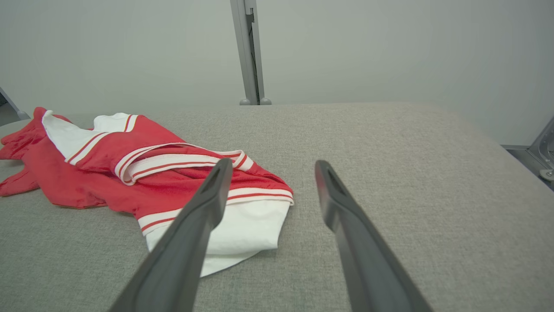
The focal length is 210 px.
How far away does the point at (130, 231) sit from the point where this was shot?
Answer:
211 millimetres.
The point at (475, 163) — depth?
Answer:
266 millimetres.
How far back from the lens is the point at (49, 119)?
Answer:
296 millimetres.
